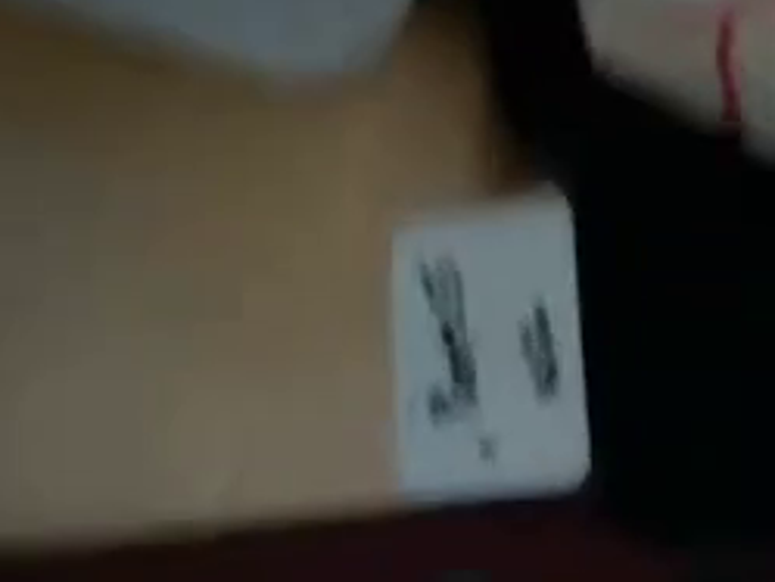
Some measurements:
- Estimate depth: the tag near (487, 309). Measure in centimeters. Don't use digits.
- Eighteen centimetres.
- Check the length of the tag near (487, 309). Measure in centimeters. Don't use digits.
- Five centimetres.
- Judging by the image, how wide do you think the tag near (487, 309) is? Measure in centimeters. Don't use digits.
- Three centimetres.
